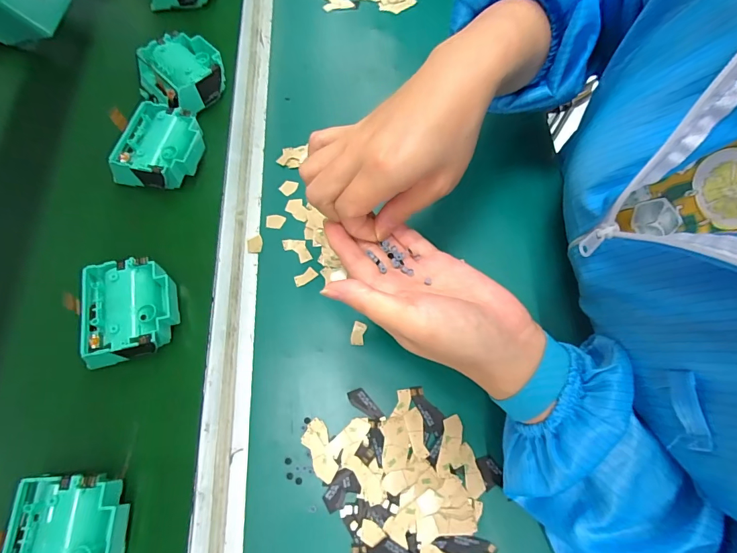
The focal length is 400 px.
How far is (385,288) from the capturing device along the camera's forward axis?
270mm

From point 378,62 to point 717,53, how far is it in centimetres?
33.2

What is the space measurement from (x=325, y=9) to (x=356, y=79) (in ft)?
0.387

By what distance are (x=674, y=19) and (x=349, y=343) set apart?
30.0 cm

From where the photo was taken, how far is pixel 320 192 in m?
0.275

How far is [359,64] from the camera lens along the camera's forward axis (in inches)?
18.16

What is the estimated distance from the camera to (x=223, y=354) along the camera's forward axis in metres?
0.337

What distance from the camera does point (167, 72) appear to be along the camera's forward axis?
15.75 inches

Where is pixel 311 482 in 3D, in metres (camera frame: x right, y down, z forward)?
(-0.042, 0.153, 0.299)

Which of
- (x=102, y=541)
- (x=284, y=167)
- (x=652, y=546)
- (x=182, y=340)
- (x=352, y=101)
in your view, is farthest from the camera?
(x=352, y=101)

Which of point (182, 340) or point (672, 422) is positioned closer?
point (672, 422)

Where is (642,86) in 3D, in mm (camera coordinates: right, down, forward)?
(170, -118, 250)

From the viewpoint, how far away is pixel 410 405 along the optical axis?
0.321 meters

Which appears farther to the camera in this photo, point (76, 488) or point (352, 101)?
point (352, 101)

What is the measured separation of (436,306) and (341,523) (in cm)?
17.8

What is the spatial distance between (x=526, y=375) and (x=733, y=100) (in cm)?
16.4

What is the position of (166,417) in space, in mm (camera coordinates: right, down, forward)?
(-165, 115, 329)

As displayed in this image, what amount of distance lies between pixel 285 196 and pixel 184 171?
9.7 cm

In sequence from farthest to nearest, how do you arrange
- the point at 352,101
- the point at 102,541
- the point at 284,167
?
the point at 352,101 → the point at 284,167 → the point at 102,541

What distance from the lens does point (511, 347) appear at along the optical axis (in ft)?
0.793

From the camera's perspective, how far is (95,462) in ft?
1.027

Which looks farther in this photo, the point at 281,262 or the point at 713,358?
the point at 281,262

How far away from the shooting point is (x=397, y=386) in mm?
328
